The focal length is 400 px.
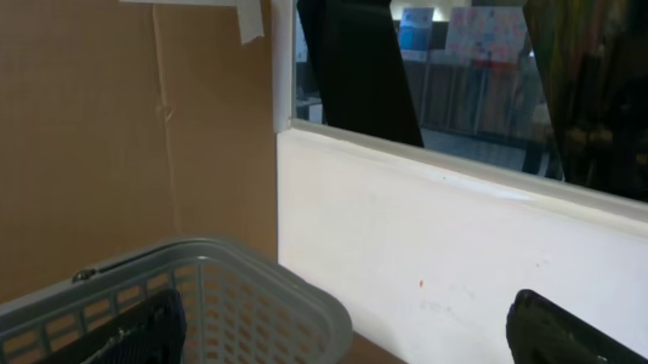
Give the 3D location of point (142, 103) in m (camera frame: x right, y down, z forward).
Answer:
(-0.264, -0.114, 0.583)

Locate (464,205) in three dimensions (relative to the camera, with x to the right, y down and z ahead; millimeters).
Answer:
(205, 34, 566)

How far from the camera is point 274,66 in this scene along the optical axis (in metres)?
0.741

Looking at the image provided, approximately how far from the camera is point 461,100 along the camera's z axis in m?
0.561

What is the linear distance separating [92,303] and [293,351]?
23.5 centimetres

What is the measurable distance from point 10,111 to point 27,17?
0.110 m

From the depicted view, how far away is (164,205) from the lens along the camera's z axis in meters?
0.650

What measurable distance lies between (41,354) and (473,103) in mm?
604

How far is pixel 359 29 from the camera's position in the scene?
2.143ft

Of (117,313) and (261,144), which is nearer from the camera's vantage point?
(117,313)

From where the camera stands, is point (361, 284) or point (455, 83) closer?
point (455, 83)

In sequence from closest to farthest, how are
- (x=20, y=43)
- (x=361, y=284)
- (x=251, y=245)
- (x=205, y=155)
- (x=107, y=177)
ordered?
(x=20, y=43) < (x=107, y=177) < (x=205, y=155) < (x=361, y=284) < (x=251, y=245)

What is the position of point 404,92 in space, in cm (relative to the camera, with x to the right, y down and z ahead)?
(12.9, -14.2, 62.1)

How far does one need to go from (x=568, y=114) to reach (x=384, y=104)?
0.277m

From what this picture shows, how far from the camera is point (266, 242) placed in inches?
33.26

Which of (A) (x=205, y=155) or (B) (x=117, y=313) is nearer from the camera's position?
(B) (x=117, y=313)

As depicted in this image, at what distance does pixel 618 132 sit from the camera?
17.34 inches

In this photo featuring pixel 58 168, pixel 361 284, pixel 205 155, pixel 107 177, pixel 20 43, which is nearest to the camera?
pixel 20 43

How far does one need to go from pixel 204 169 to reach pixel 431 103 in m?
0.393

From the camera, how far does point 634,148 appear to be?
433 millimetres

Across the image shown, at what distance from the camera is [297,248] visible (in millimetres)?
841

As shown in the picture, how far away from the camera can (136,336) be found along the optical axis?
0.264 ft

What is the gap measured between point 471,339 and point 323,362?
34.9 cm
